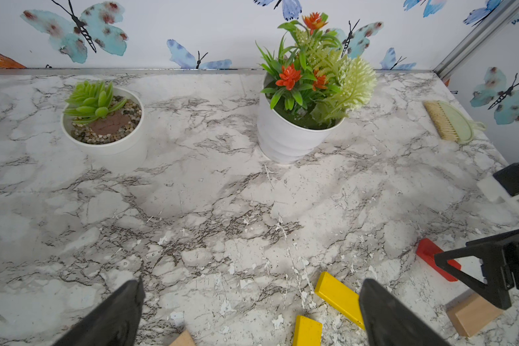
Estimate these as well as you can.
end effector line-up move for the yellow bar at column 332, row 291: right by 0.117 m, down by 0.193 m
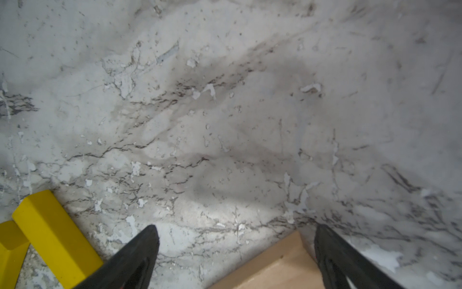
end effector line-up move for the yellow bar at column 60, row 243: left by 0.139 m, down by 0.037 m
